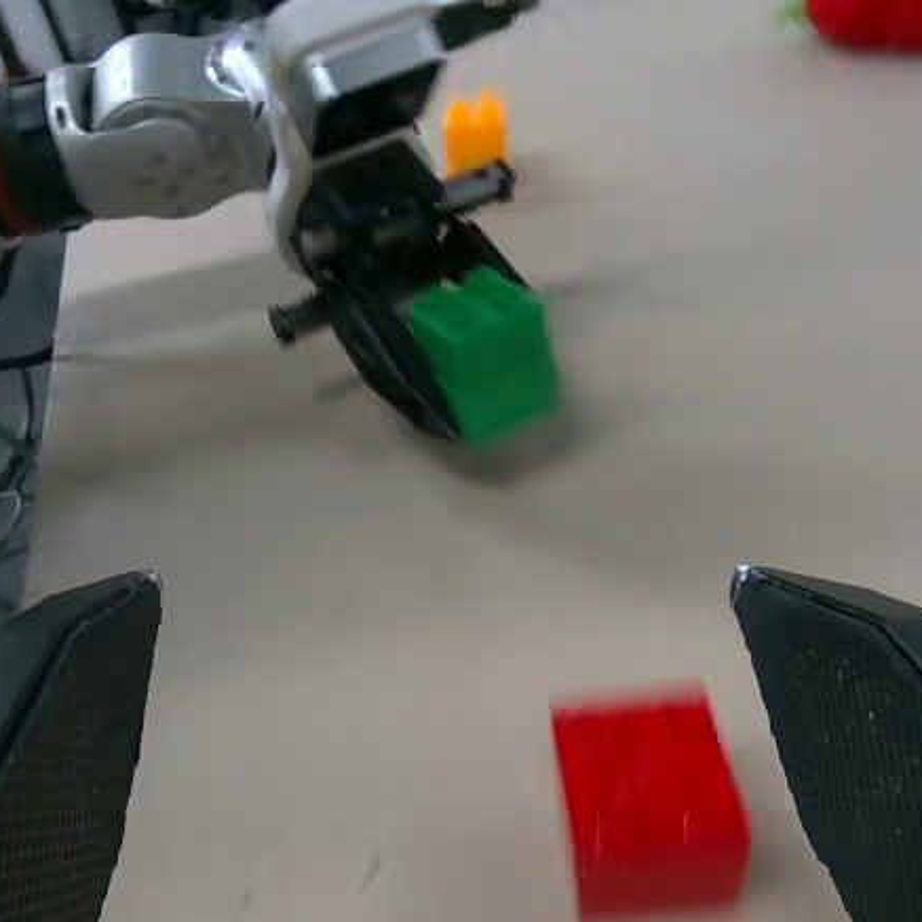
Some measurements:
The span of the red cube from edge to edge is 2.9 cm.
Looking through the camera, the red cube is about 14.4 cm away.
